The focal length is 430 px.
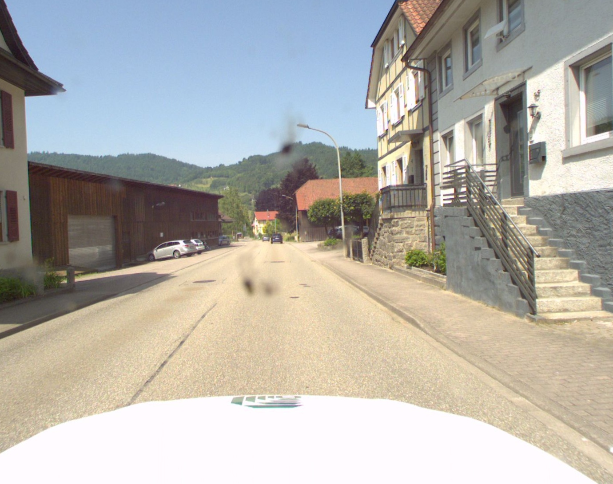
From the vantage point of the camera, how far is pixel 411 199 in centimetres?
1512

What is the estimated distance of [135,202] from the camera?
36.8 m

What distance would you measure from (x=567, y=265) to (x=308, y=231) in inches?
2112

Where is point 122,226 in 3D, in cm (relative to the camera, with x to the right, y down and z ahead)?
(-1561, -122, 3464)

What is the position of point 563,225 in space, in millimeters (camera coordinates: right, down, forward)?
(4416, -298, 8073)

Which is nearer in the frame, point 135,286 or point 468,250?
point 468,250

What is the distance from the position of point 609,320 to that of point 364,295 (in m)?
4.98

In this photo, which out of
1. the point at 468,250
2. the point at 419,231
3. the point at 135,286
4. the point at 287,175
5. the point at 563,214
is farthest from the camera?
the point at 287,175

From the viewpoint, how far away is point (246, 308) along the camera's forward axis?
886 centimetres

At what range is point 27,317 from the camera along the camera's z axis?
27.4 feet

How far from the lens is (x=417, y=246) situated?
49.7 feet

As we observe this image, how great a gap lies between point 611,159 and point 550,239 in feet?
5.86

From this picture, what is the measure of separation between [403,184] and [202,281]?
7578mm

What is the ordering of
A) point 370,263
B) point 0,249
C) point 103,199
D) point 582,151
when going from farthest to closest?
point 103,199 > point 370,263 > point 0,249 > point 582,151

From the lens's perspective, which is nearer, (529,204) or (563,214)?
(563,214)

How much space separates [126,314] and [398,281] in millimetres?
7176

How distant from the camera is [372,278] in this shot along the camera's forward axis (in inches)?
525

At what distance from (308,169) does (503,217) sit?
70.2m

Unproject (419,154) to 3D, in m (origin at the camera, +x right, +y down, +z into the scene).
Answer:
(4.00, -3.18, 16.26)

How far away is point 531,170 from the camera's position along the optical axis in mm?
9014

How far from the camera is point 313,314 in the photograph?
823 cm

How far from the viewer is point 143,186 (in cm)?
3739

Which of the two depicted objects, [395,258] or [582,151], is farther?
[395,258]
